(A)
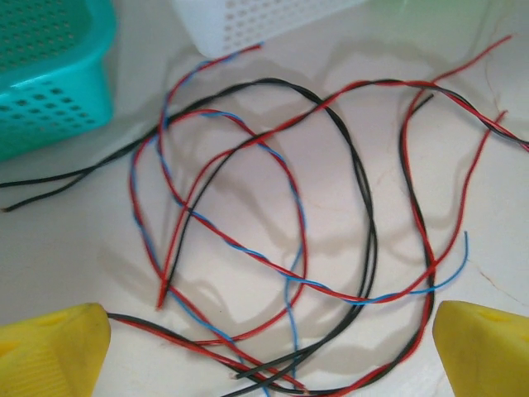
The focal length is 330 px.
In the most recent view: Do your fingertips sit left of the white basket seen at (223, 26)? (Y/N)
N
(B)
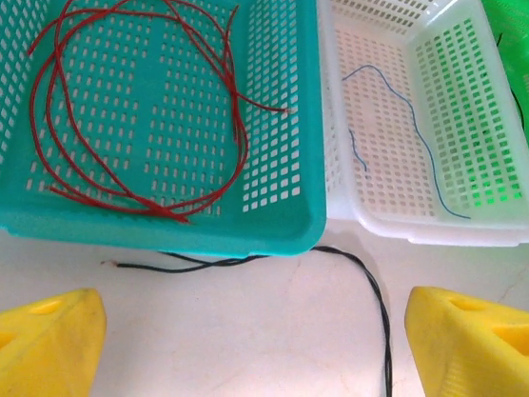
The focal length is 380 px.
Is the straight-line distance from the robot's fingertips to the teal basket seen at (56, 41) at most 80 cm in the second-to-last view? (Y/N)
Y
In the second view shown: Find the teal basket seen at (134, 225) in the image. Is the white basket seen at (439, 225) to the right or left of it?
Right
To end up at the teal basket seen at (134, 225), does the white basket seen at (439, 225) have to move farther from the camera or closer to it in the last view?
Closer
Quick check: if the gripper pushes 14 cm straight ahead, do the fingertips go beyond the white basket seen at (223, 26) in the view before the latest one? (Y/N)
N
